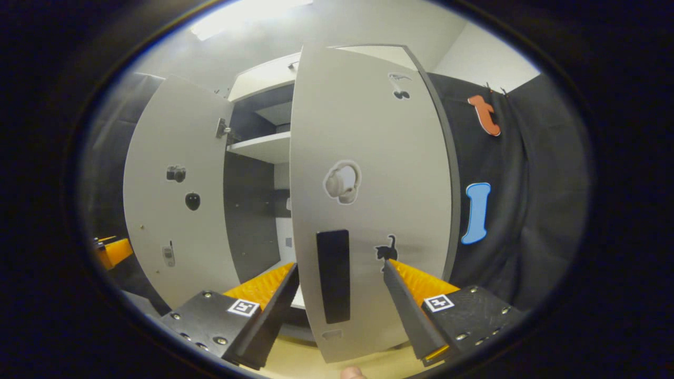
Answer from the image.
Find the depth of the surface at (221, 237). 328 millimetres
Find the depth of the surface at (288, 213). 619 millimetres
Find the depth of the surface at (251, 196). 475 millimetres
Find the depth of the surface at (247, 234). 438 millimetres
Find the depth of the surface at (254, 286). 97 millimetres
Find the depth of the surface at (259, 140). 351 millimetres
